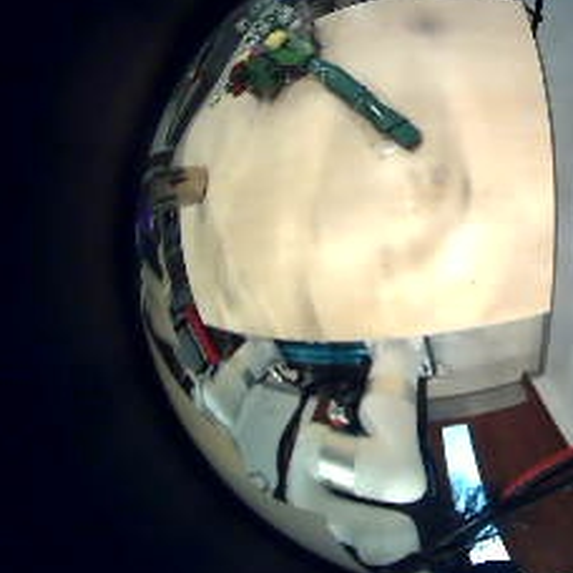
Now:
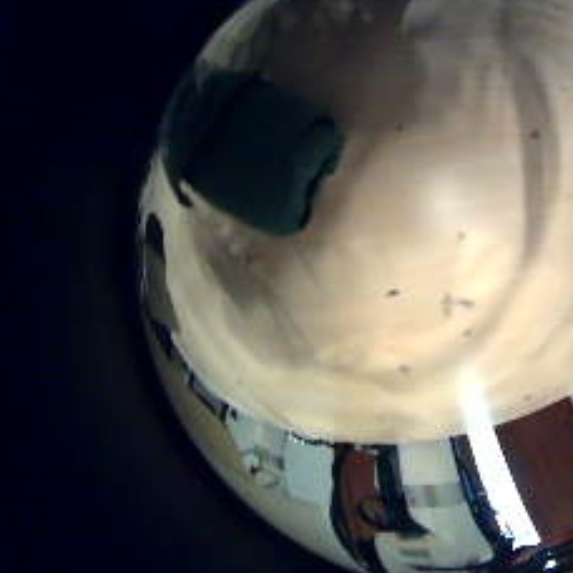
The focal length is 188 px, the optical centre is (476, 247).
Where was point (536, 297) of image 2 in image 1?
[460, 189]
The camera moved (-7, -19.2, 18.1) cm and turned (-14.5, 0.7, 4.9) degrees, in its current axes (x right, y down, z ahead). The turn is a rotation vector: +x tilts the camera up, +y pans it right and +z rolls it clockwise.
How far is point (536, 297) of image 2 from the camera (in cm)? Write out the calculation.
Match in image 1: (460, 189)
Lens distortion: small
With the camera's turn undone = (460, 189) rotated by (14.5, -0.7, -4.9) degrees = (448, 133)
Disparity in y = 133 - 297 = -164 px
Pixels from centre = 133 - 247 = -114 px
Depth = (focal length * move down - pixels from centre * move ahead) / disparity = (188 * (-19.2) - (-114) * 18.1) / (-164) = (-3609.6 - (-2063.4)) / (-164) = -1546.2 / (-164) = 9.4 cm
